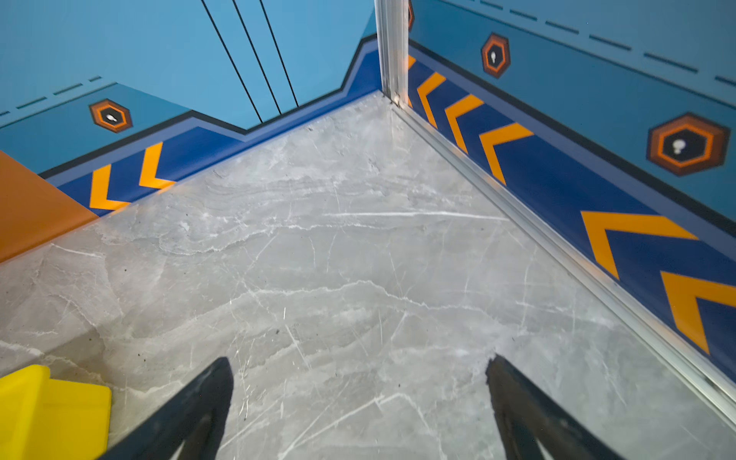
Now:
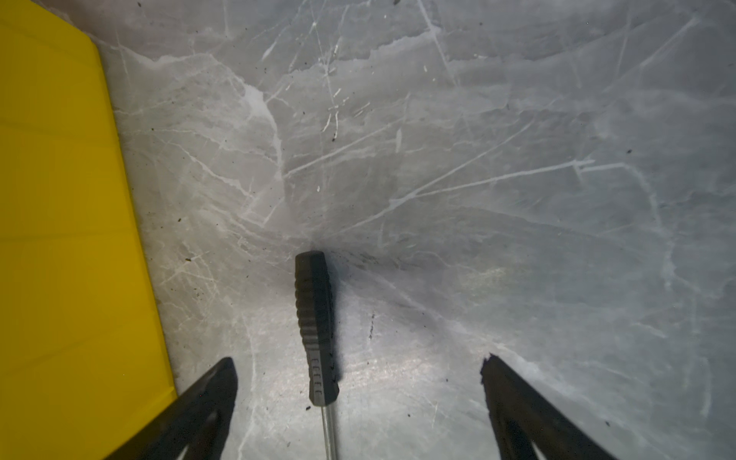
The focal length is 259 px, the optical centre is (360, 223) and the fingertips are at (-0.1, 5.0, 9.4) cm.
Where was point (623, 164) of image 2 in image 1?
[399, 394]
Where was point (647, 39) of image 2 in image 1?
[390, 325]
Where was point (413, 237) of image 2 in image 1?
out of view
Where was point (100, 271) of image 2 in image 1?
out of view
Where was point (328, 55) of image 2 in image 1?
[244, 366]
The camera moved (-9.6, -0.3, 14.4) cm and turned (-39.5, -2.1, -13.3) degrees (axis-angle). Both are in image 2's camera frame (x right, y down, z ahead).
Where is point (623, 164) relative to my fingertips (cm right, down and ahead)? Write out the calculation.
In image 1: (399, 394)
Lens distortion: small
With the camera's turn undone = (399, 394) rotated by (39.5, 2.1, 13.3) degrees = (387, 202)
Shift in x = 387 - 623 = -236 px
Pixels from centre = 387 - 360 = 27 px
Depth = (focal length * move right - pixels from centre * move ahead) / shift = (259 * (-9.6) - 27 * 14.4) / (-236) = (-2486.4 - 388.8) / (-236) = -2875.2 / (-236) = 12.2 cm
Right of the camera ≈ 12.5 cm
Down from the camera ≈ -2.6 cm
Offset = (right, down, depth) - fingertips = (12.5, -2.6, 12.2) - (-0.1, 5.0, 9.4) = (12.6, -7.6, 2.8) cm
If I closed now, would that point be between the fingertips? no
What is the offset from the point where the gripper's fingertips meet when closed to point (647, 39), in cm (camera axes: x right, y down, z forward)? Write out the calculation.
In image 1: (390, 325)
Lens distortion: small
With the camera's turn undone = (390, 325) rotated by (39.5, 2.1, 13.3) degrees = (396, 146)
Shift in x = 396 - 647 = -251 px
Pixels from centre = 396 - 360 = 36 px
Depth = (focal length * move right - pixels from centre * move ahead) / shift = (259 * (-9.6) - 36 * 14.4) / (-251) = (-2486.4 - 518.4) / (-251) = -3004.8 / (-251) = 12.0 cm
Right of the camera ≈ 13.4 cm
Down from the camera ≈ -8.0 cm
Offset = (right, down, depth) - fingertips = (13.4, -8.0, 12.0) - (-0.1, 5.0, 9.4) = (13.5, -13.0, 2.6) cm
If I closed now, would that point be between the fingertips? no
